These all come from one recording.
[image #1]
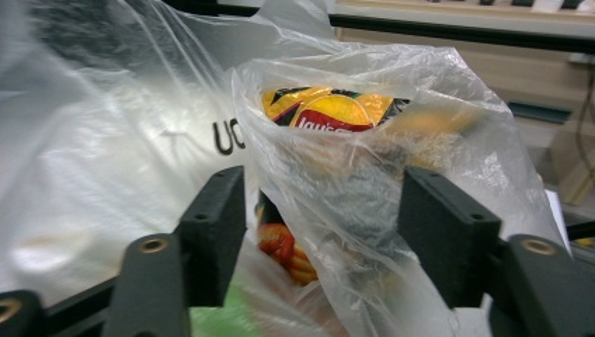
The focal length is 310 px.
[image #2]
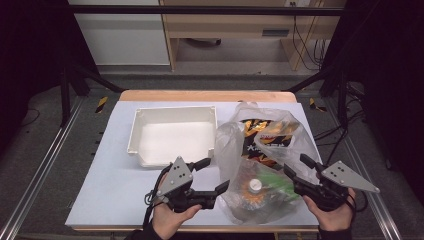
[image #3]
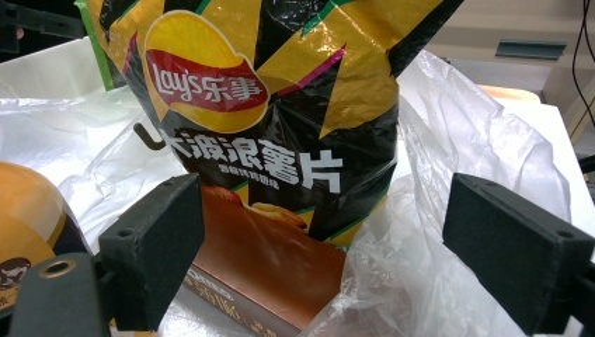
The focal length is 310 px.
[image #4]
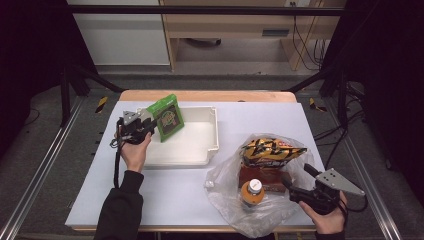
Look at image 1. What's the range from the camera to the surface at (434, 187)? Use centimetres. Approx. 9.0 centimeters.
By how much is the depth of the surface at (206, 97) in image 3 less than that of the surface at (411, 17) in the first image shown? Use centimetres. 112.0 centimeters.
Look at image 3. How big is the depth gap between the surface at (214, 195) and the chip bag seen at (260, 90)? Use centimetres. Approx. 9.5 centimeters.
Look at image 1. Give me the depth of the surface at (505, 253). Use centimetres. Approx. 6.7 centimeters.
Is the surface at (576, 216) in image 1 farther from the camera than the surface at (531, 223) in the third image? Yep.
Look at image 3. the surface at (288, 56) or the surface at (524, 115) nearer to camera The surface at (288, 56).
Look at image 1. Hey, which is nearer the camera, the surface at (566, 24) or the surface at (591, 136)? The surface at (566, 24).
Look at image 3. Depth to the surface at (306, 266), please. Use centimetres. Approx. 16.6 centimeters.
